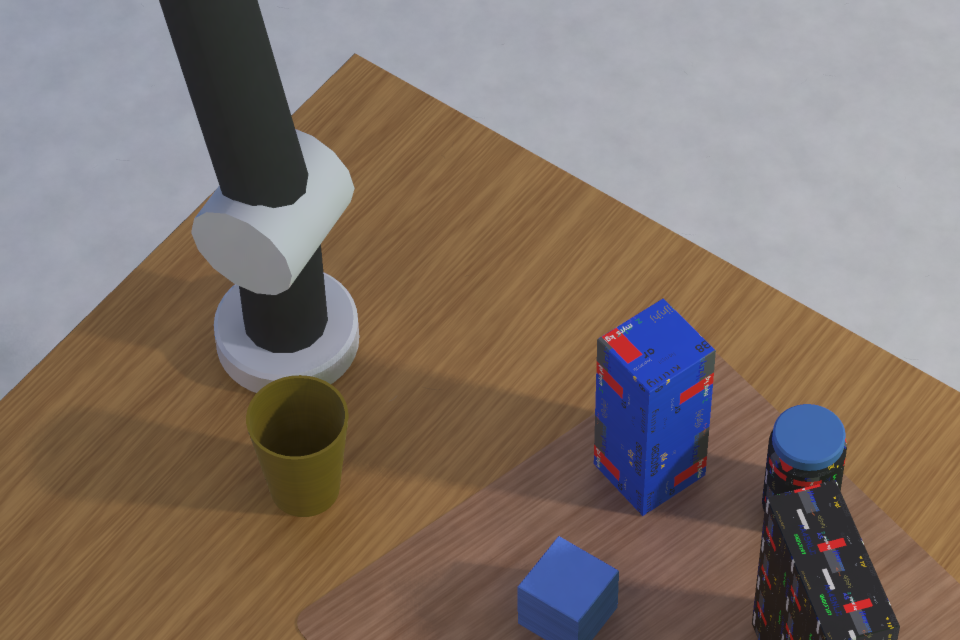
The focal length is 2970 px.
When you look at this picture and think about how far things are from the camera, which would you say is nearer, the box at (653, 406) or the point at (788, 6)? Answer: box at (653, 406)
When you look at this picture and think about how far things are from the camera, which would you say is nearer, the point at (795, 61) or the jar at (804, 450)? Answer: jar at (804, 450)
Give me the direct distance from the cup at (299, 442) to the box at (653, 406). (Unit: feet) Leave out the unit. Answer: 1.2
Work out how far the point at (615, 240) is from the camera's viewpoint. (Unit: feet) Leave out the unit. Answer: 9.4
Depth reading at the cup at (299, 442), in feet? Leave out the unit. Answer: 8.9
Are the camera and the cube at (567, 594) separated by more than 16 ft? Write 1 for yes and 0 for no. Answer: 0
